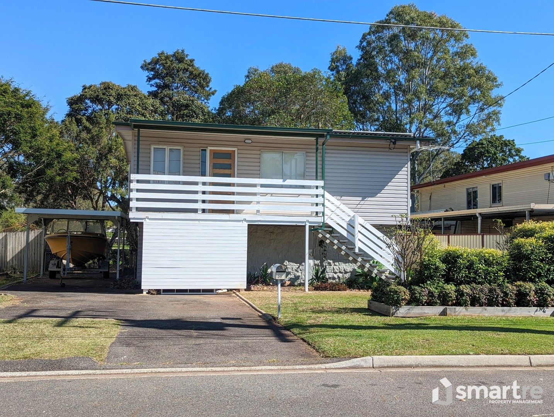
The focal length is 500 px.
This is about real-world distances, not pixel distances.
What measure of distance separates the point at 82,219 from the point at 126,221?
68.4 inches

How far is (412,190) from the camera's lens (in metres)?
35.7

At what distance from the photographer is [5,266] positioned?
74.8ft

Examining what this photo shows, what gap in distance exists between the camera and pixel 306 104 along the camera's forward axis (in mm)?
36125

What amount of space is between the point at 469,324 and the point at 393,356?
3.47 meters

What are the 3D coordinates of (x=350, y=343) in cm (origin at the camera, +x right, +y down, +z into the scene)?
(122, 225, 829)

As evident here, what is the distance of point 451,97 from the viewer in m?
42.2

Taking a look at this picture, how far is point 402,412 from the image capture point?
17.7ft

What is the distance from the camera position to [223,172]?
1842cm

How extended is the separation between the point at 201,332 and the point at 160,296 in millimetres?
6130

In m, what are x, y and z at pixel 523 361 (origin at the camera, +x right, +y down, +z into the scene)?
(3.72, 2.32, 7.55)

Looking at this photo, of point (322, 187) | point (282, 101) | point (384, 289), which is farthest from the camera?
point (282, 101)

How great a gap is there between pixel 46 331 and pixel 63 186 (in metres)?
24.2

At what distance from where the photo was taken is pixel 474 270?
12.0 m

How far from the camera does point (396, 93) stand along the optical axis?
43094 millimetres

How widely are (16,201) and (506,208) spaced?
76.8 ft

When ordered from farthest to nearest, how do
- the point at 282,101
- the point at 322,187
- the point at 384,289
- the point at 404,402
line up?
the point at 282,101 > the point at 322,187 > the point at 384,289 > the point at 404,402

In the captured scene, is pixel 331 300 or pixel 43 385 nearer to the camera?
pixel 43 385

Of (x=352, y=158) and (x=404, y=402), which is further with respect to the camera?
(x=352, y=158)

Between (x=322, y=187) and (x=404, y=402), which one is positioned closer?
(x=404, y=402)

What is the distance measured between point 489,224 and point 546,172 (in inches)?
191

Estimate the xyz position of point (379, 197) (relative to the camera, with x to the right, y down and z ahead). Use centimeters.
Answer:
(404, -42, 1961)

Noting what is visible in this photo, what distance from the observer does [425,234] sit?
1236 cm
